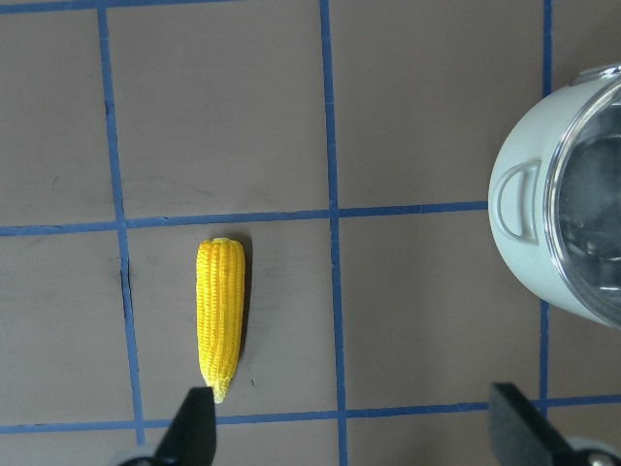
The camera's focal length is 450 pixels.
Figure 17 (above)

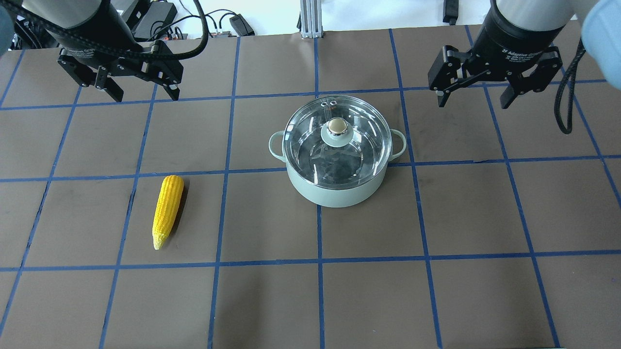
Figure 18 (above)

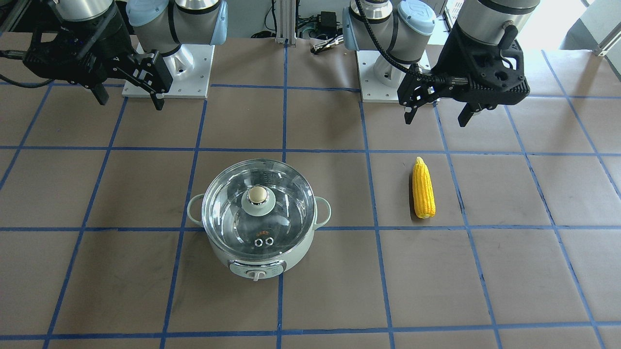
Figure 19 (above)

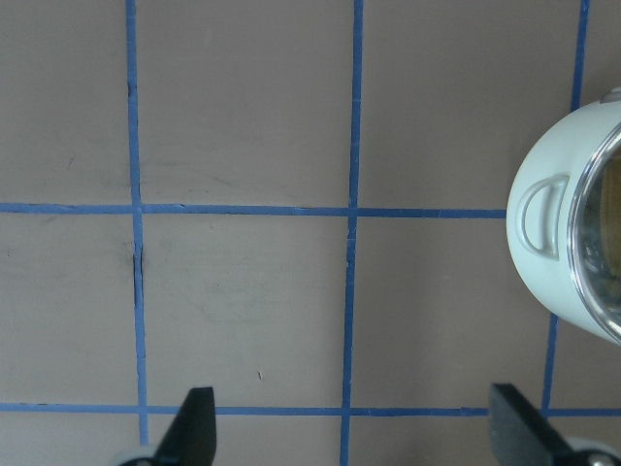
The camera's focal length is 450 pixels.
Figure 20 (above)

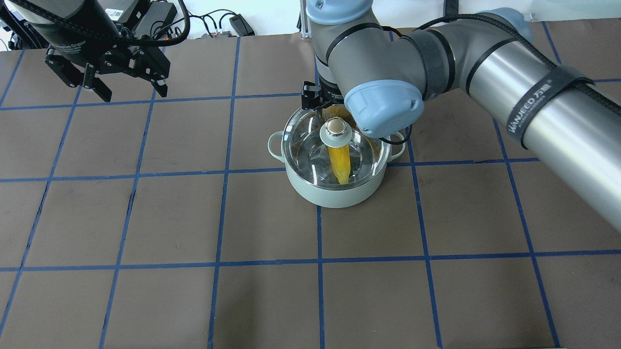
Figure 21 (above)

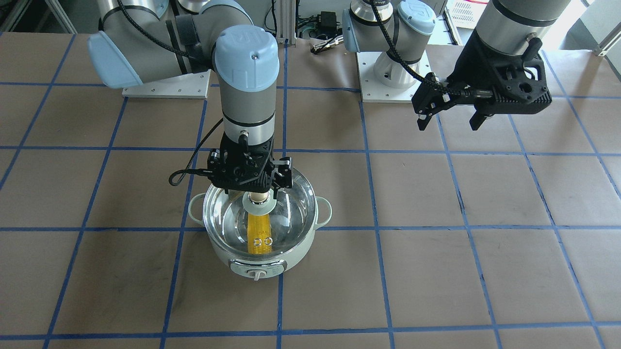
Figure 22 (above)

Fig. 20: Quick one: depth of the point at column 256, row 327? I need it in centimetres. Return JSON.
{"value_cm": 52}

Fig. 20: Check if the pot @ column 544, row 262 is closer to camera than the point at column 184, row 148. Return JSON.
{"value": true}

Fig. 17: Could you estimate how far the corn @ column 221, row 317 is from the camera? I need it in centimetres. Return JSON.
{"value_cm": 48}

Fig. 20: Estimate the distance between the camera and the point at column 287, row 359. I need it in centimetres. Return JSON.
{"value_cm": 53}

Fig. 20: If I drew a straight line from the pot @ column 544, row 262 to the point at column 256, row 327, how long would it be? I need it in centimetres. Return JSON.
{"value_cm": 31}

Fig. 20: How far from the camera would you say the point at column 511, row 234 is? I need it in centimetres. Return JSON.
{"value_cm": 48}

